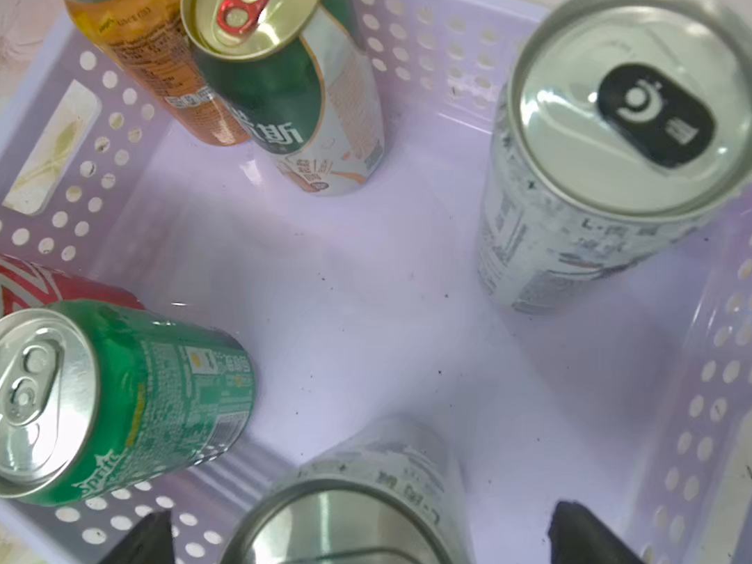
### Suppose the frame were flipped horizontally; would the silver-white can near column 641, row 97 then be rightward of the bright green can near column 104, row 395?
no

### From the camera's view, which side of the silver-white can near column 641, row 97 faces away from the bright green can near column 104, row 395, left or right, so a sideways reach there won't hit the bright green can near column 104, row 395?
right

